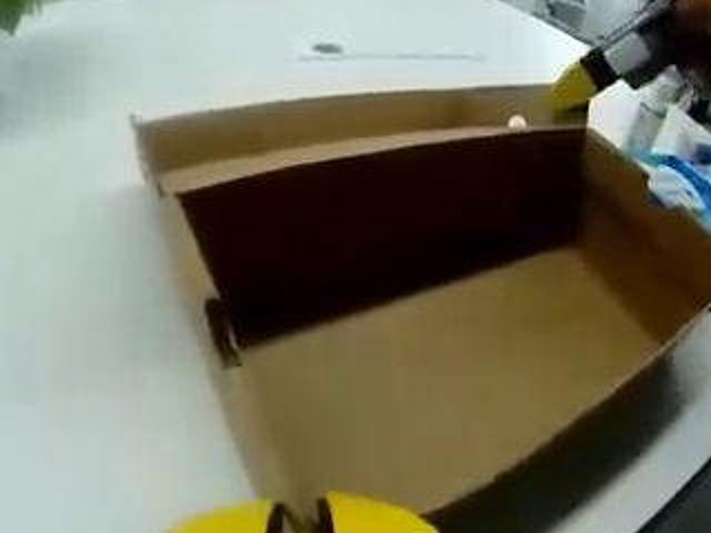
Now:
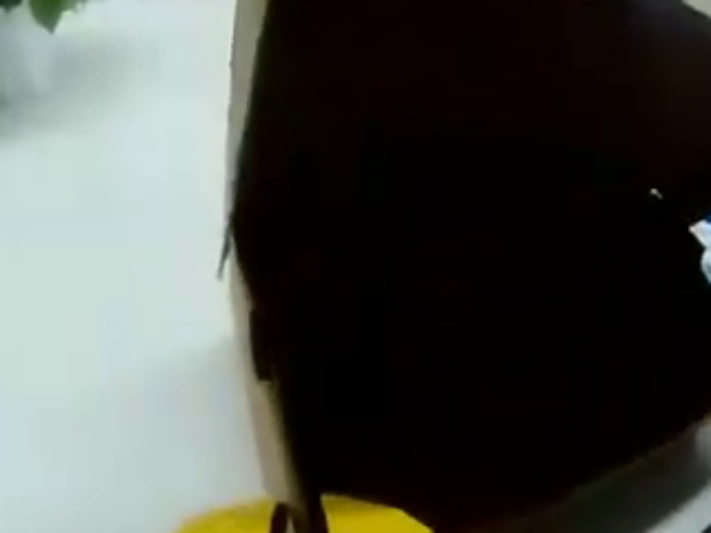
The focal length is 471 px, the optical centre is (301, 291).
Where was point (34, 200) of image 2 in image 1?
[6, 203]
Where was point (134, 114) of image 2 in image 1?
[98, 110]
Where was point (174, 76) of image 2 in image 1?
[134, 70]
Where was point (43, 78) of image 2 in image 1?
[4, 83]
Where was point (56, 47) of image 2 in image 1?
[16, 50]
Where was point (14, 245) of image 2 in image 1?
out of view
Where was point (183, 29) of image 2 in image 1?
[139, 24]
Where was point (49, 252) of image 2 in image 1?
[26, 251]
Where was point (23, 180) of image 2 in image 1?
out of view
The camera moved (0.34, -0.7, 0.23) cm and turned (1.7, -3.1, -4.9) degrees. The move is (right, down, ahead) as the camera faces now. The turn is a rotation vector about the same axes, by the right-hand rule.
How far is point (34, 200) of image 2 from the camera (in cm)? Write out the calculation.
In image 1: (6, 203)
Lens distortion: too large to triangulate
Depth by eye ~ 34.2 cm
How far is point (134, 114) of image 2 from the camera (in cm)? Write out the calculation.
In image 1: (98, 110)
Lens distortion: too large to triangulate
Depth by eye ~ 44.7 cm
